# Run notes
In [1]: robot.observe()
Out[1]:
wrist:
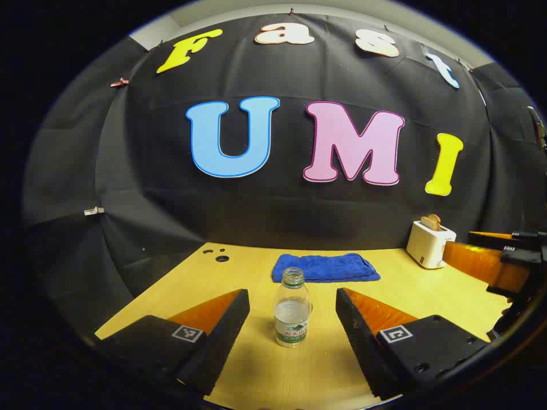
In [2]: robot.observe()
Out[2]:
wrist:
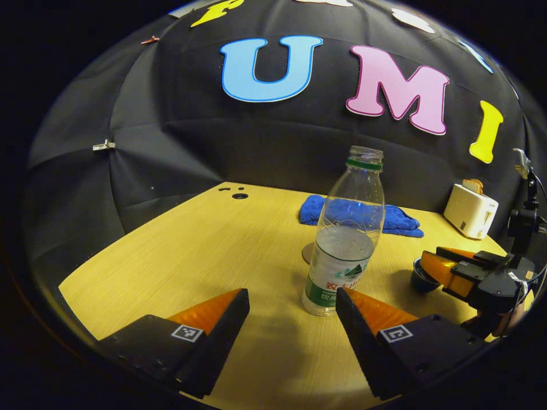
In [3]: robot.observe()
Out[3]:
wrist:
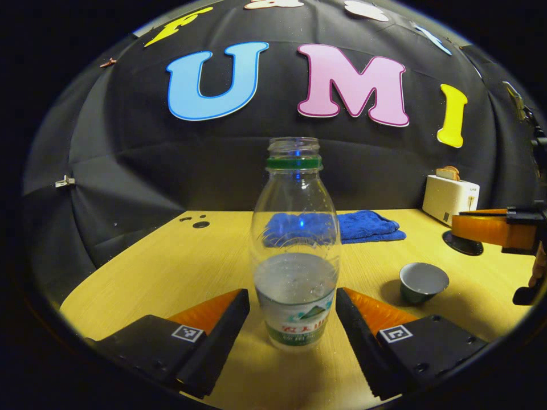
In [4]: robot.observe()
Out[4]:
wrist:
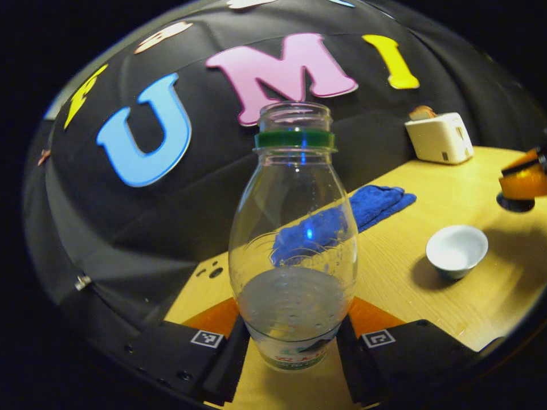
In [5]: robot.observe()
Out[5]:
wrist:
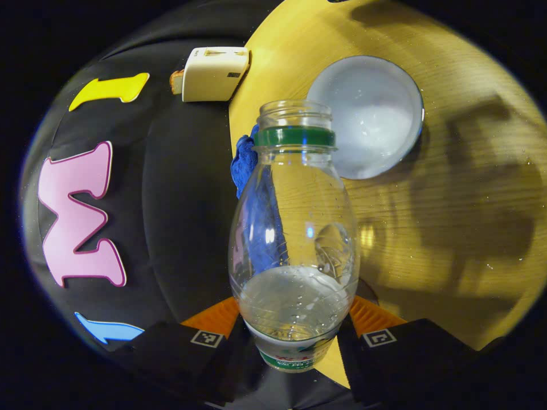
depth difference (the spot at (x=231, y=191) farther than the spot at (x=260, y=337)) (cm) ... 33.4
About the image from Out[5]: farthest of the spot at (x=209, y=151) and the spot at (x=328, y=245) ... spot at (x=209, y=151)
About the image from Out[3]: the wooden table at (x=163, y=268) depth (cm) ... 28.8
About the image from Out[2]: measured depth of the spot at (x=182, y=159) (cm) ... 58.5
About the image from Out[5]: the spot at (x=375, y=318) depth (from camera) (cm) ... 7.5
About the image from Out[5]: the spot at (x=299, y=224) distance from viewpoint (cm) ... 7.5
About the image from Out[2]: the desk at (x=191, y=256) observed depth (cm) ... 29.2
